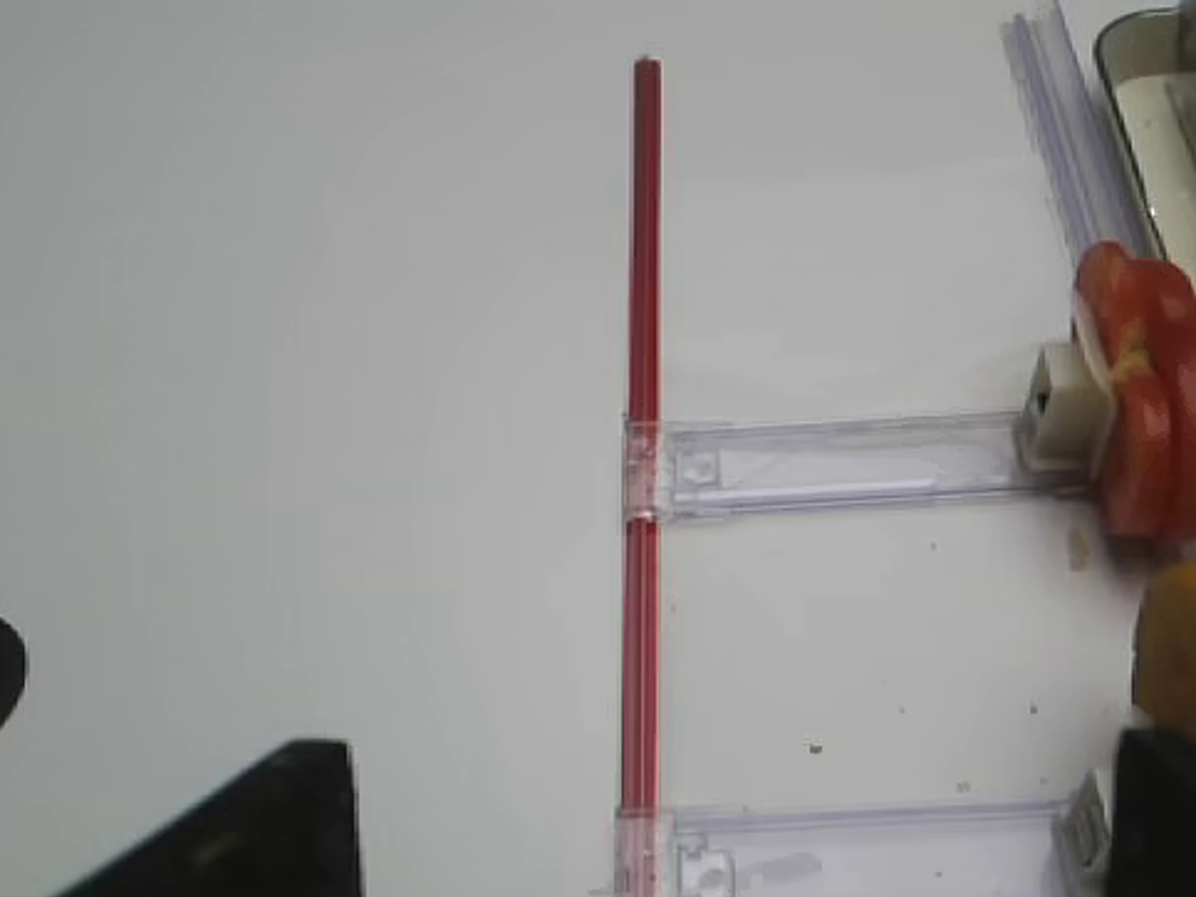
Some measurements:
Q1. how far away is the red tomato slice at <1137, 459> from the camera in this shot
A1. 34.0 centimetres

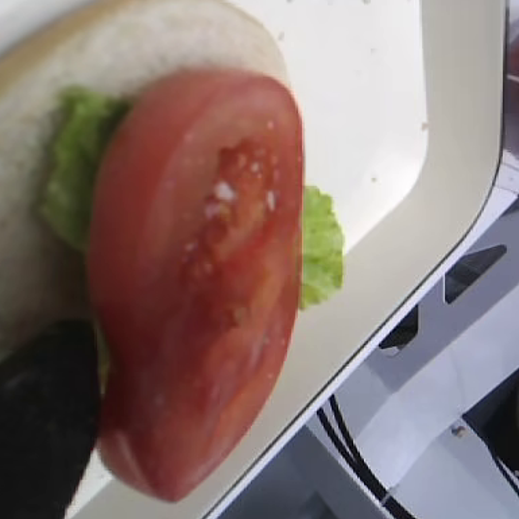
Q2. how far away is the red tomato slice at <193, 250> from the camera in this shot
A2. 11.5 centimetres

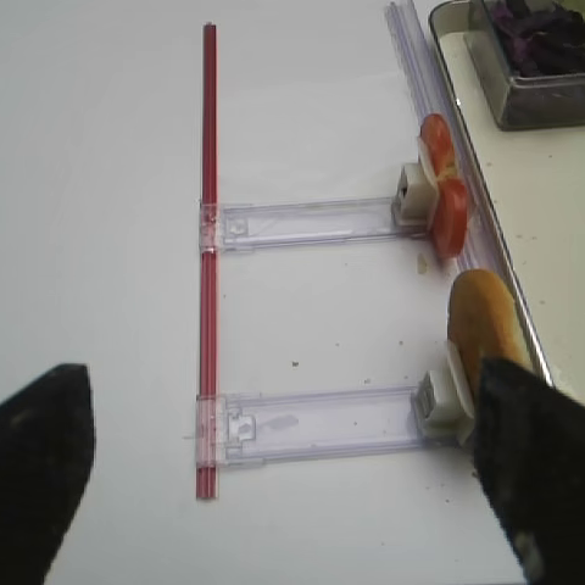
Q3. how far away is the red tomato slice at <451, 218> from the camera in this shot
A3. 34.1 centimetres

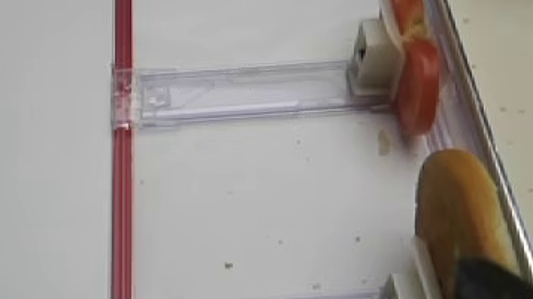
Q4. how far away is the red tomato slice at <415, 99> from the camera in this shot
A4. 34.8 centimetres

